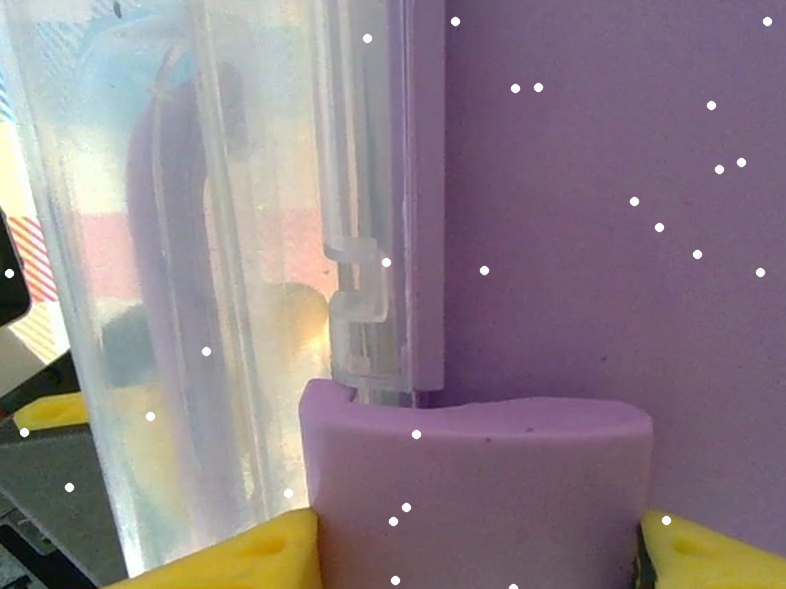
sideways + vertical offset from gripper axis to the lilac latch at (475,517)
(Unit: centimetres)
0.0 centimetres to the left, 1.0 centimetres up
